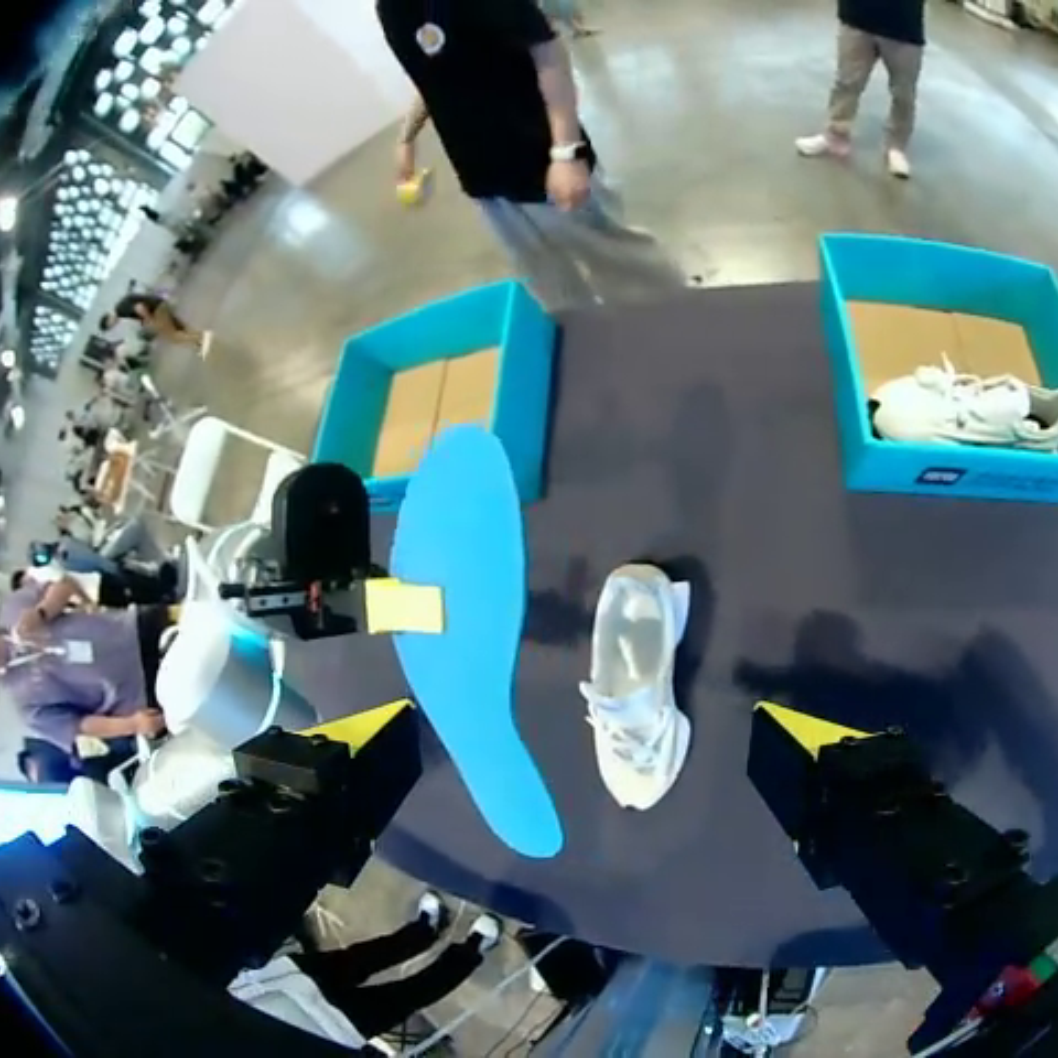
Imagine showing someone this image flipped left-to-right; which object would they see farther right, the insole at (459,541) or the shoe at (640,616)?

The insole.

If someone wrongly assumed the insole and the shoe were equally far from the camera, would they overestimate or underestimate how big the insole is compared with the shoe?

Overestimate.

Starting above the shoe, does the gripper need to move right in the image to reach the insole?

No.

Assuming they are the same real size, which would fill less of this camera's frame, the insole or the shoe?

The shoe.

